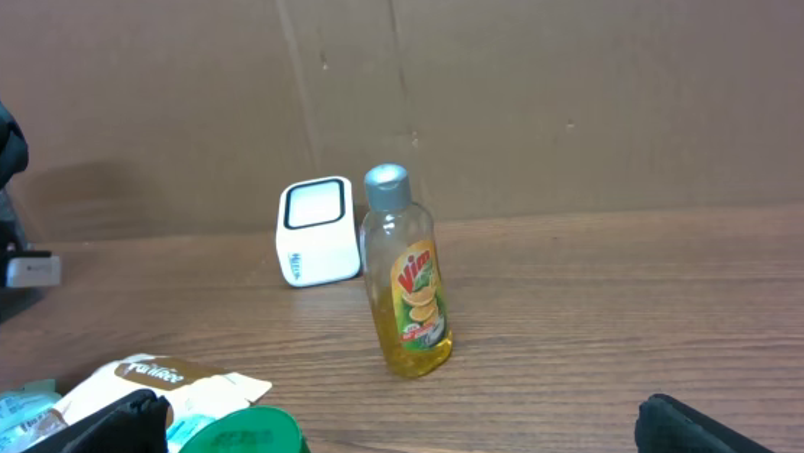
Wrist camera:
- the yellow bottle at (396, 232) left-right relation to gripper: left
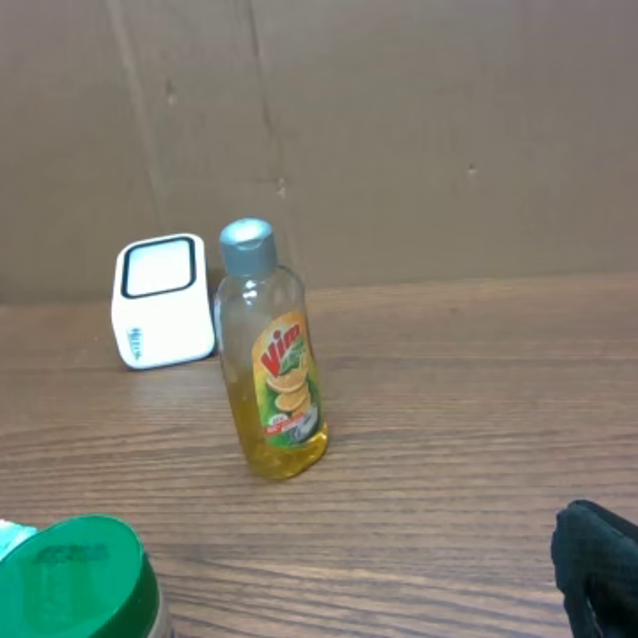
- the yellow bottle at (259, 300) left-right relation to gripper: left
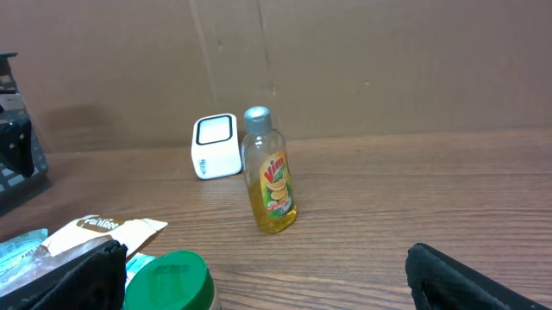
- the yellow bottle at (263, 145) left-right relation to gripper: left
